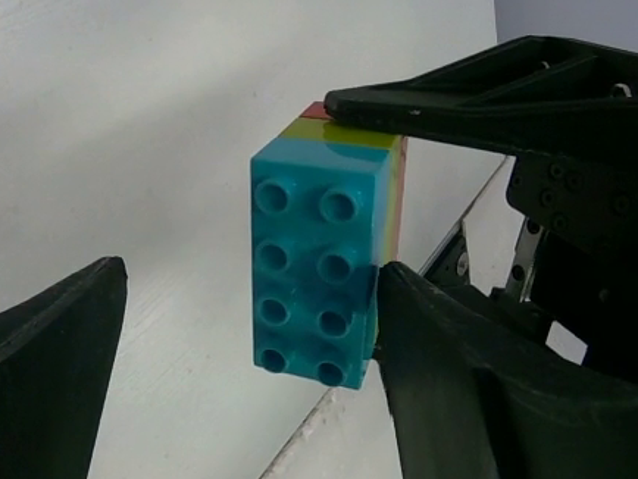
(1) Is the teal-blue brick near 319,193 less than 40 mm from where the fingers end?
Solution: Yep.
